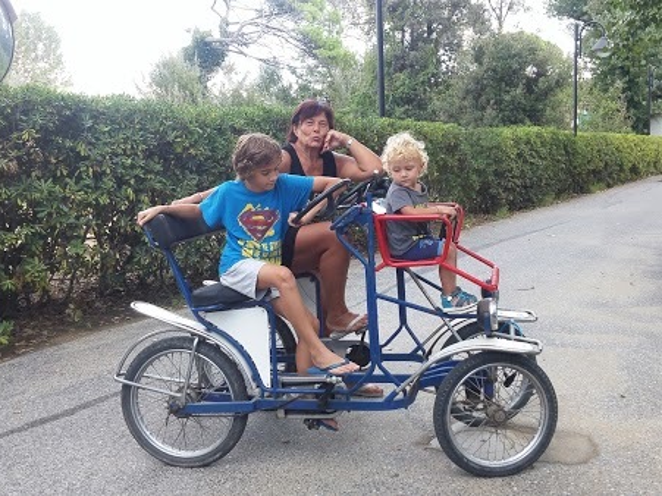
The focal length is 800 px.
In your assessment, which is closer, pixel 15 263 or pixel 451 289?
pixel 451 289

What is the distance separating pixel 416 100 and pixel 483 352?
29.6 meters

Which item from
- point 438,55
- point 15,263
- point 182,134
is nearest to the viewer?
point 15,263

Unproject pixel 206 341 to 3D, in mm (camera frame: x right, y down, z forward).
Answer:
(-592, 443, 3816)

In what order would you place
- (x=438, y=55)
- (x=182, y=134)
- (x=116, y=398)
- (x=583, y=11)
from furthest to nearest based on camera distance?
(x=583, y=11) → (x=438, y=55) → (x=182, y=134) → (x=116, y=398)

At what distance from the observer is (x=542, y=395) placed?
3.59m

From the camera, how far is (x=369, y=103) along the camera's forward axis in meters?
31.7

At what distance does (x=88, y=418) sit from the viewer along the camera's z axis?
14.9 feet

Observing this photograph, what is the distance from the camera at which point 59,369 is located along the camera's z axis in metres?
5.58

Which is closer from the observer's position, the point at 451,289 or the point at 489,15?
the point at 451,289

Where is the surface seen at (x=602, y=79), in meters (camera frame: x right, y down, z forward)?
(13.46, -8.33, 39.28)

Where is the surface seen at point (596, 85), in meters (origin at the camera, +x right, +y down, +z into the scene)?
(12.96, -7.91, 38.67)

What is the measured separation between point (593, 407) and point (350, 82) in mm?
33558

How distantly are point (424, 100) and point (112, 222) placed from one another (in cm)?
2663

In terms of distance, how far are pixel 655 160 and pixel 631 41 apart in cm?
2670

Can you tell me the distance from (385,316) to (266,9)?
130ft

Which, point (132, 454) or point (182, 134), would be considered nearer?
point (132, 454)

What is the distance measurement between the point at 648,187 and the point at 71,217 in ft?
77.3

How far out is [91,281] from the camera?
7.12 metres

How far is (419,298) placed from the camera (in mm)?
5907

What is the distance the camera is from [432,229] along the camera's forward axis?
424 centimetres

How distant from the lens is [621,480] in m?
3.53

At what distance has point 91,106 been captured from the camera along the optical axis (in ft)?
21.6
